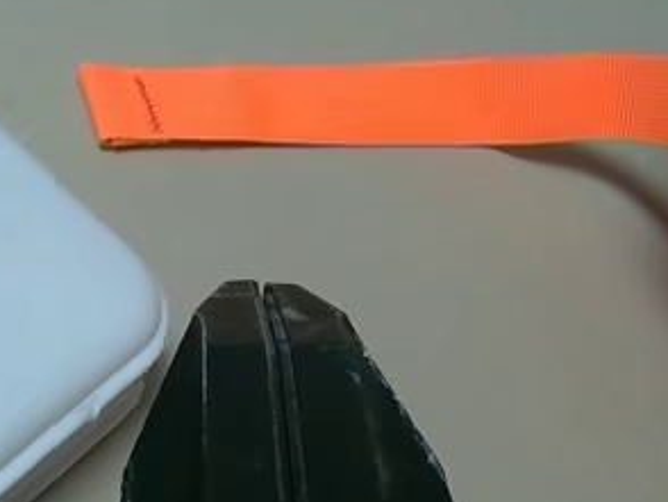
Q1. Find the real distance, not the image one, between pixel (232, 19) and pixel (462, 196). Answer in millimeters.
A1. Around 79 mm, point to point.

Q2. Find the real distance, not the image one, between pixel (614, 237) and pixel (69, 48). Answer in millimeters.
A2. Around 153 mm, point to point.

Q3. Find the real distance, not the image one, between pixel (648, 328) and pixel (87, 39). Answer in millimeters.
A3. Around 159 mm, point to point.

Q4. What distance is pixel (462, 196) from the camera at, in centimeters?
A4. Roughly 24.1 cm.

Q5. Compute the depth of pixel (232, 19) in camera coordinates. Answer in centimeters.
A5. It's about 24.7 cm away.

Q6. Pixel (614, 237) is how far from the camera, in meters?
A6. Estimated at 0.255 m.

